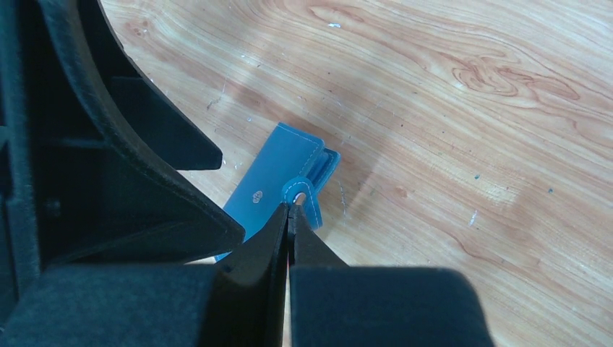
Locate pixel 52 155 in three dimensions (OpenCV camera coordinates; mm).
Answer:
(-67, -5, 83)

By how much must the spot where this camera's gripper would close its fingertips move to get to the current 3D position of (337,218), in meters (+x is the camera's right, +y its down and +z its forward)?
(0.032, 0.015, 0.084)

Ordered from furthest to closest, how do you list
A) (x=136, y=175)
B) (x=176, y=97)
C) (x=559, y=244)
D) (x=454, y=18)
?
(x=176, y=97), (x=454, y=18), (x=559, y=244), (x=136, y=175)

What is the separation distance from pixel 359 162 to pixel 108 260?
0.173m

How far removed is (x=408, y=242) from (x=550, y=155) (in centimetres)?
11.2

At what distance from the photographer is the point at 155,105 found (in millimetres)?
169

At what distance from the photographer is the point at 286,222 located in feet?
0.384

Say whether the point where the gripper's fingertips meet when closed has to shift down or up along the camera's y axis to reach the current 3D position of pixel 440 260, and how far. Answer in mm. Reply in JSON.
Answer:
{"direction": "down", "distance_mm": 42}

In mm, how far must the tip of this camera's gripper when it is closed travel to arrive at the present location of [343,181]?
95

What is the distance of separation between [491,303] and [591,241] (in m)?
0.075

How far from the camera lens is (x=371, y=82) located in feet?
0.789

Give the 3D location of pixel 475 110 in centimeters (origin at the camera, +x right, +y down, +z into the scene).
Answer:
(12.4, -4.4, 22.3)

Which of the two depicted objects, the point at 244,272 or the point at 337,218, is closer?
the point at 244,272

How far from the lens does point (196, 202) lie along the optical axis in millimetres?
124

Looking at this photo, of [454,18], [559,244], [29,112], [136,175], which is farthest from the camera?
[454,18]

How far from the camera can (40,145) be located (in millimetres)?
76

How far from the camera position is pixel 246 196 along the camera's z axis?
8.36 inches

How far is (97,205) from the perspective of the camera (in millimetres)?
101

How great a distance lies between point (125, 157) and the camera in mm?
91

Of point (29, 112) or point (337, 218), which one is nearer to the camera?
point (29, 112)

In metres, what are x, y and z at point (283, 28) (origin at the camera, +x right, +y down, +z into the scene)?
(-0.017, -0.121, 0.261)

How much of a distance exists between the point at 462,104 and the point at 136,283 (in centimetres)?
24.2

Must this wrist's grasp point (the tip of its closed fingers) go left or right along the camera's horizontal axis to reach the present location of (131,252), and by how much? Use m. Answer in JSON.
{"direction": "left", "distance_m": 0.058}

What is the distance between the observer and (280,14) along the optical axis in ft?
0.865

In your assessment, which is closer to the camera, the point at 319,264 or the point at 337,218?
the point at 319,264

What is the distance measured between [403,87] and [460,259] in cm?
13.1

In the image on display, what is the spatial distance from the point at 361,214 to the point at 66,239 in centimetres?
17.7
